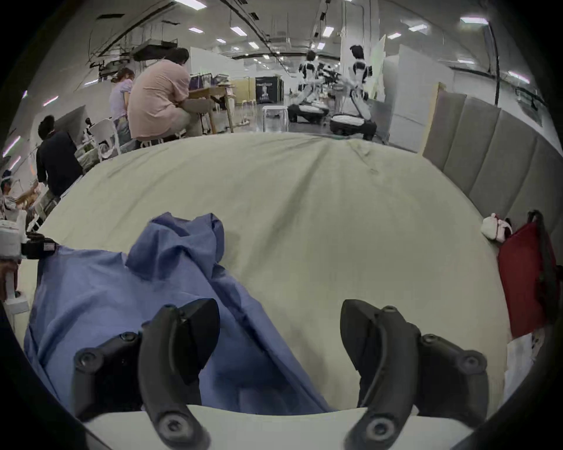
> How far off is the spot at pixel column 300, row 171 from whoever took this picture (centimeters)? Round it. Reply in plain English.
The camera sees the spot at pixel column 300, row 171 at a depth of 33 cm.
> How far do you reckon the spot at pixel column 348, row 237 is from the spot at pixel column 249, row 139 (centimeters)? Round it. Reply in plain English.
The real-world distance between the spot at pixel column 348, row 237 and the spot at pixel column 249, row 139 is approximately 45 cm.
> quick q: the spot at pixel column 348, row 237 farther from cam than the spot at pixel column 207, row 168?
No.
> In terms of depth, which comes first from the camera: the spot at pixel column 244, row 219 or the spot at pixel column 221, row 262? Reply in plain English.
Weighing the spot at pixel column 244, row 219 against the spot at pixel column 221, row 262 for camera distance, the nearer is the spot at pixel column 221, row 262.
